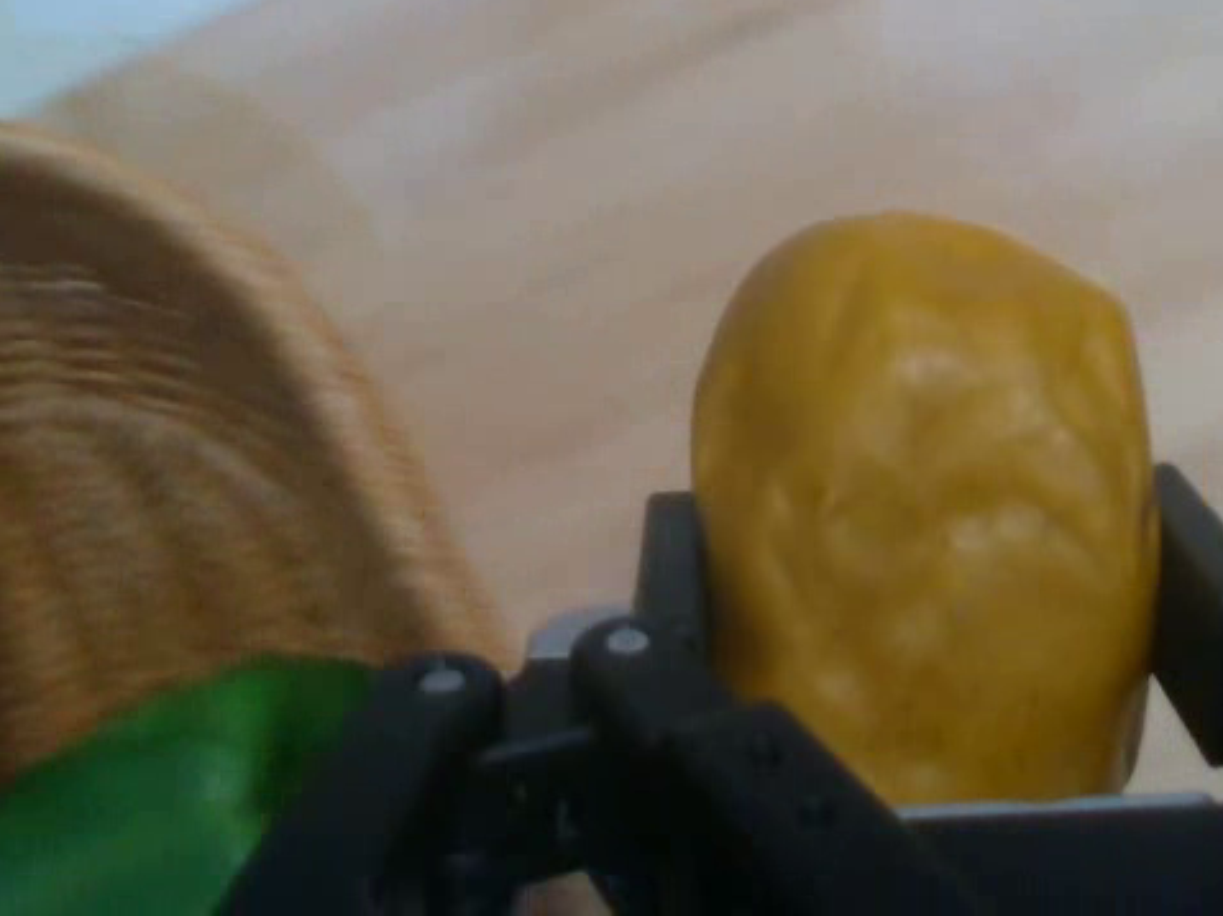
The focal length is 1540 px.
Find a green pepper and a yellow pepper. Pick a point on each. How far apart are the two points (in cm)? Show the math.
Green pepper: pixel (144, 820), depth ~ 26.0 cm
Yellow pepper: pixel (922, 466), depth ~ 16.0 cm
Gap in the image plane ~ 13.1 cm
Depth gap = 26.0 - 16.0 = 10.0 cm
Distance = sqrt(gap in the image plane**2 + depth gap**2) = sqrt(13.1**2 + 10.0**2) = 16.5 cm
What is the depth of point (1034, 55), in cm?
33.2
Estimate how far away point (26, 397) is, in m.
0.338
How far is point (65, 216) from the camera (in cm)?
30.5
